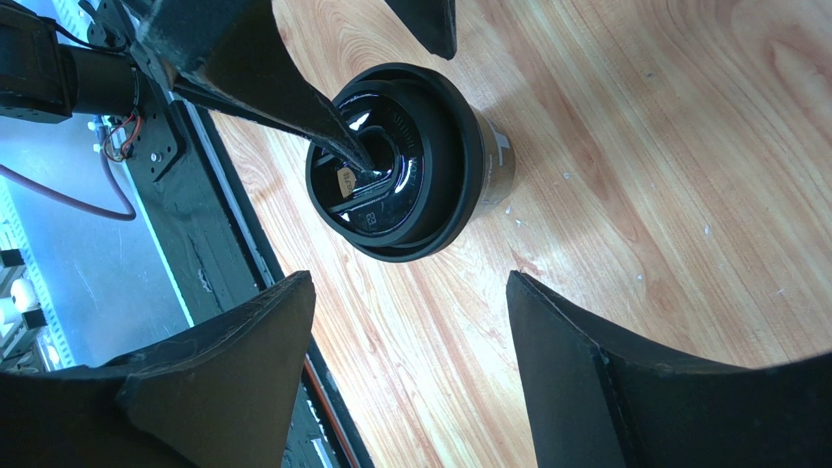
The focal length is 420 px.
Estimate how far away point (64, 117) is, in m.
0.384
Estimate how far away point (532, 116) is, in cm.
24.8
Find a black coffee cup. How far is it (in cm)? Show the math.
Position in the image: (400, 207)
Opposite edges: (338, 232), (465, 100)
Span in the image = √((465 - 338)² + (232 - 100)²) = 183 px
Physical span ≈ 7.8 cm
Distance = focal length × physical span / span in the image = 420 × 7.8 / 183 = 17.9 cm
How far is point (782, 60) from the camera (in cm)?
18.9
